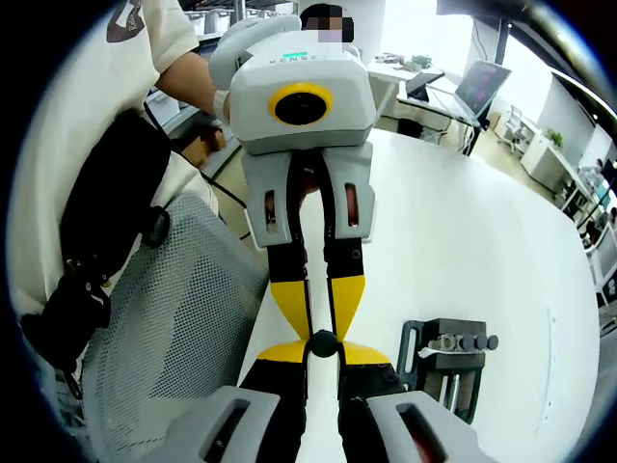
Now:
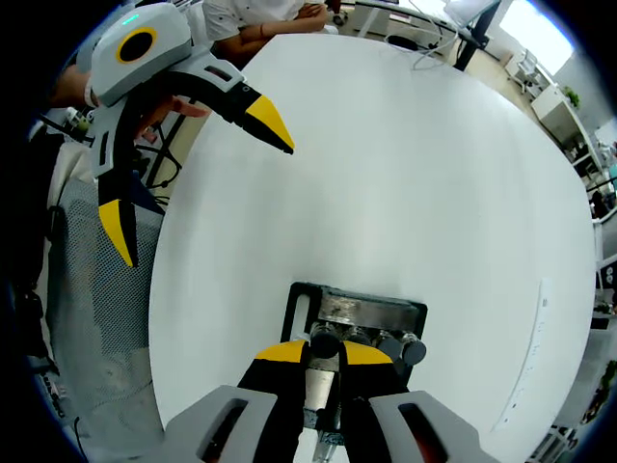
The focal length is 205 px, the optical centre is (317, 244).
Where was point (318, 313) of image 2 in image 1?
[439, 328]
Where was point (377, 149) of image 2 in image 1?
[438, 230]
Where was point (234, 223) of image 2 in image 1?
hidden
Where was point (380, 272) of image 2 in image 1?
[454, 309]
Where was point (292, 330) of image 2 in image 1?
[407, 355]
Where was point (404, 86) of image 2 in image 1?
[443, 180]
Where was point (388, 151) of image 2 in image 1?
[445, 232]
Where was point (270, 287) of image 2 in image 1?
[389, 326]
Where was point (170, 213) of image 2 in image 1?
hidden
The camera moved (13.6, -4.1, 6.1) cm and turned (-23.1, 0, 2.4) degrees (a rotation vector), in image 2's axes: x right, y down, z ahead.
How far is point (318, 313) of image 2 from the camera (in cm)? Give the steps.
Same point in image 1: (439, 328)
Lens distortion: too large to triangulate
Depth: about 14.3 cm
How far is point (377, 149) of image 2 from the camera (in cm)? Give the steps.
Same point in image 1: (438, 230)
Lens distortion: too large to triangulate
Depth: about 21.1 cm
